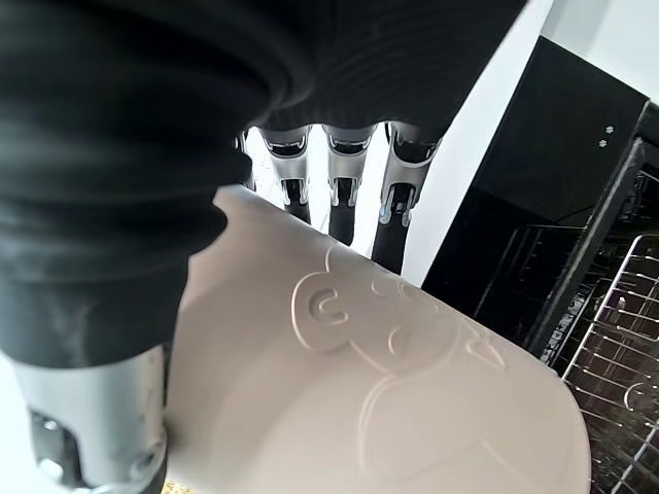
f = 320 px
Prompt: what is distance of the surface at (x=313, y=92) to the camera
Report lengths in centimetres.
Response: 6.5 cm, roughly.

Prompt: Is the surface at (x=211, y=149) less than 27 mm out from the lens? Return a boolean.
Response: False

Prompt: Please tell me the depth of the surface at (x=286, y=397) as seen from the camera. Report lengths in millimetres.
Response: The surface at (x=286, y=397) sits about 76 mm away.

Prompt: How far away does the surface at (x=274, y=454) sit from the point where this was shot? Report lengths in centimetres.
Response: Looks like 7.3 cm.

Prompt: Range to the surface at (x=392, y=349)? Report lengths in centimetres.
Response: Roughly 8.8 cm from the viewpoint.

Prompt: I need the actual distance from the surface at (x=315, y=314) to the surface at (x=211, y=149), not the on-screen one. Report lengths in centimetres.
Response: 5.1 cm or so.

